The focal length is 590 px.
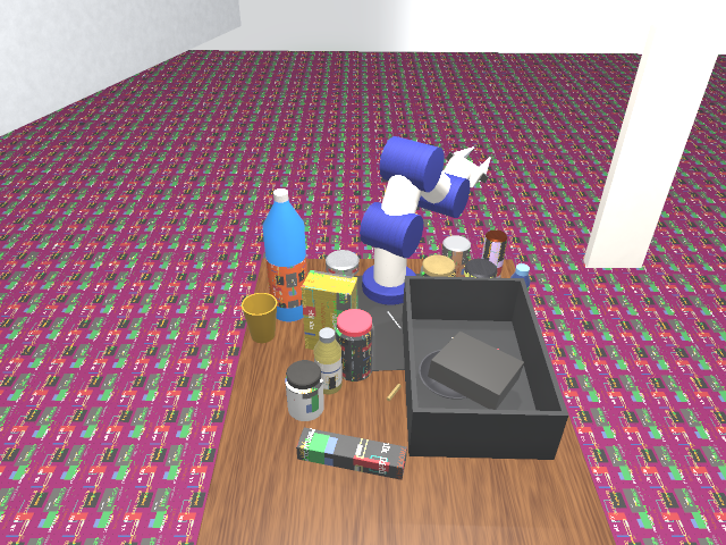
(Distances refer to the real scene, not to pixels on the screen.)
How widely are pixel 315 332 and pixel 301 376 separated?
17.9 centimetres

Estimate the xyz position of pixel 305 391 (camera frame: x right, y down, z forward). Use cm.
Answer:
(-10.4, 21.5, 106.4)

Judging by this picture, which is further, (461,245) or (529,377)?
(461,245)

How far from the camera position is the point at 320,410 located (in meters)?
1.11

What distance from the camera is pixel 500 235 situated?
55.09 inches

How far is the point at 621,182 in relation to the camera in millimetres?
2416

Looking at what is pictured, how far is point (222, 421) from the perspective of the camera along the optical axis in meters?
1.96

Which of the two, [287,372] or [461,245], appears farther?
[461,245]

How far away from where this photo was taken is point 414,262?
1.54 metres

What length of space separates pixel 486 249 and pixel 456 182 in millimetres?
178

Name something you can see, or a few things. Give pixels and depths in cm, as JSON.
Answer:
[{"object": "bottle", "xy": [285, 257], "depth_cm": 123.9}, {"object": "can", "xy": [495, 249], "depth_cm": 139.6}, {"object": "box", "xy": [475, 370], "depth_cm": 111.0}, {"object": "cup", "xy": [263, 323], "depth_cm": 124.5}]

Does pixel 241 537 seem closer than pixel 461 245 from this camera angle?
Yes

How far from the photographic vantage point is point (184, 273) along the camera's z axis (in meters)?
2.62

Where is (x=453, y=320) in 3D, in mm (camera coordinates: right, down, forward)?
(207, 111, 1347)

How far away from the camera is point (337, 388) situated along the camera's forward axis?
1.17 meters

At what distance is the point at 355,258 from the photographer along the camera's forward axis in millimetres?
1488

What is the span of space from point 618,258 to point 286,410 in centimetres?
201.6

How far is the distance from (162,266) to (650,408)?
2061 mm
